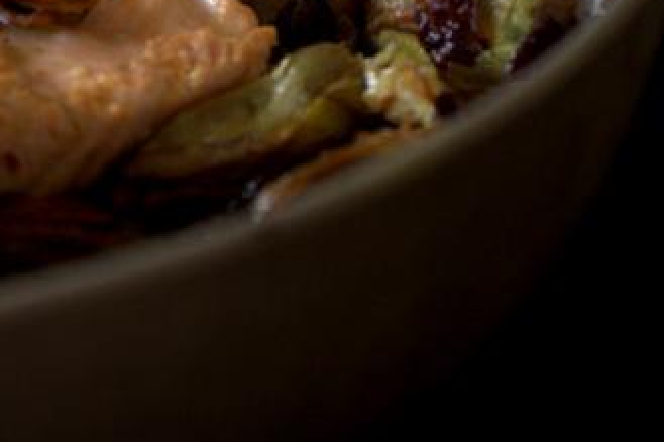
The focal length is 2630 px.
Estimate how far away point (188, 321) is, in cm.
39.9
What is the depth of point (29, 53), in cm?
52.8
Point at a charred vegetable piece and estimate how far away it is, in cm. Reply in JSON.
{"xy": [263, 118], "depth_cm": 52.1}
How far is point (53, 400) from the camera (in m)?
0.398
